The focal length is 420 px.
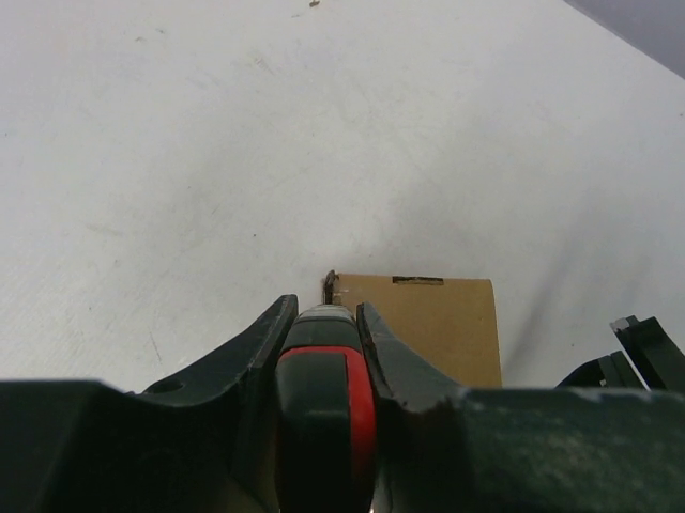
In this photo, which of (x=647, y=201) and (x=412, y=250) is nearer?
(x=412, y=250)

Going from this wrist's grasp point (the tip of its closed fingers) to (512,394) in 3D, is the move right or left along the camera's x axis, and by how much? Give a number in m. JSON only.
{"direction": "right", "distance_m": 0.019}

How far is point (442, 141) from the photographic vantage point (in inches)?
12.66

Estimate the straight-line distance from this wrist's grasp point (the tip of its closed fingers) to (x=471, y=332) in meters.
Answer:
0.120

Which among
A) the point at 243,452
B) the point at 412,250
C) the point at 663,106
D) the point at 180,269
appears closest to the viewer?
the point at 243,452

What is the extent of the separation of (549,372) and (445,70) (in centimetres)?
24.5

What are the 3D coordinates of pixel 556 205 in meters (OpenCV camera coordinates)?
(0.166, -0.043, 0.322)

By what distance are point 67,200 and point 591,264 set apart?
1.212 ft

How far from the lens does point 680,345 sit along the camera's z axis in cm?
30.7

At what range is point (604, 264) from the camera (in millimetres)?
315

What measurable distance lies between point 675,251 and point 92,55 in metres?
0.464

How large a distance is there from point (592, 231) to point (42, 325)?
0.384 metres

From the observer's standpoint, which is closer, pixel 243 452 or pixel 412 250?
pixel 243 452

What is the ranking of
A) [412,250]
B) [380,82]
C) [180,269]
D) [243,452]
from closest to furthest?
[243,452], [180,269], [412,250], [380,82]

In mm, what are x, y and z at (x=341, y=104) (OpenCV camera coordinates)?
(1, -119, 317)

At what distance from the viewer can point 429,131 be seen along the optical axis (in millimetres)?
322

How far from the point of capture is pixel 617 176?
337 millimetres

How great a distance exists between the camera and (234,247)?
0.911ft

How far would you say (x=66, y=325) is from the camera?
9.86 inches

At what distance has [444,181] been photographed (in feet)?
1.027

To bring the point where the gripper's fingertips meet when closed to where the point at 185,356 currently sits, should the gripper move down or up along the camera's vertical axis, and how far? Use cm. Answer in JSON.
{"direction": "down", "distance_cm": 4.1}

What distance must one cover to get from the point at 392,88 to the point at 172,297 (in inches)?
8.82

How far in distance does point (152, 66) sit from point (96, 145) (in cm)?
7.2

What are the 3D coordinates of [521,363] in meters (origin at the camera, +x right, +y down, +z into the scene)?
(0.124, 0.070, 0.285)

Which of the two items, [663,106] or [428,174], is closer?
[428,174]

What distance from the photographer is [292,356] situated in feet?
0.304

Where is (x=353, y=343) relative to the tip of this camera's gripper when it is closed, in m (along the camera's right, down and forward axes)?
(0.008, 0.003, -0.049)
